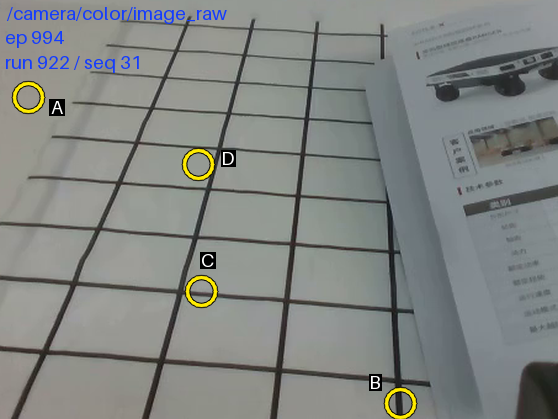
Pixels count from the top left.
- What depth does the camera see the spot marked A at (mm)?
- That's 437 mm.
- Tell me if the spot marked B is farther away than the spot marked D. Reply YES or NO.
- NO
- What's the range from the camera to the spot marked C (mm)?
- Around 324 mm.
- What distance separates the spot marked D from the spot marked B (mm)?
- Straight line: 173 mm.
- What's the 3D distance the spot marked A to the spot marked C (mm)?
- That's roughly 188 mm.
